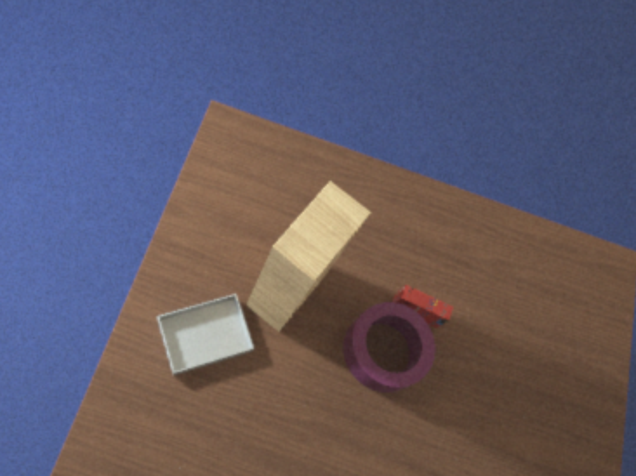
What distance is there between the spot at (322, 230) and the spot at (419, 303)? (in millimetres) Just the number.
254

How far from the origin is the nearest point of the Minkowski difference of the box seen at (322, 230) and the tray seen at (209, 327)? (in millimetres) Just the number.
13

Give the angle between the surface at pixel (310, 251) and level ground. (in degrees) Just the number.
0

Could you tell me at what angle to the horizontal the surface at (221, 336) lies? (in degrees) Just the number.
0

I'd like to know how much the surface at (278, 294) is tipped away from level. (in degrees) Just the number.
90

